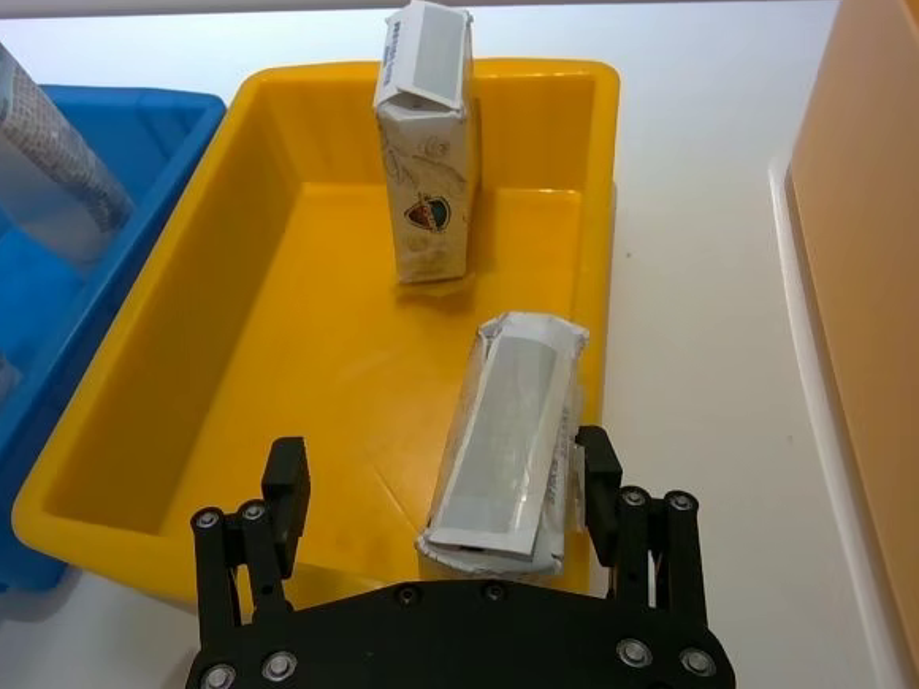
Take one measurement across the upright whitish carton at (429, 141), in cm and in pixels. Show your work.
Real size ≈ 3.8 cm
Edge pixels: (381, 144), (476, 139)
Apparent size = √((476 − 381)² + (144 − 139)²) = 95 px
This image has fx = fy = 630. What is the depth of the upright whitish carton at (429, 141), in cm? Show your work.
Distance from the camera = focal length × real size / apparent size = 630 × 3.8 / 95 = 25.2 cm
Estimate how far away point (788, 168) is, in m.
0.318
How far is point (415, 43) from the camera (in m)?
0.240
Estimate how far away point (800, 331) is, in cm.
27.2
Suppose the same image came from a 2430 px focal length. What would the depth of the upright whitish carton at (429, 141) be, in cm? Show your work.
Distance from the camera = focal length × real size / apparent size = 2430 × 3.8 / 95 = 97.2 cm
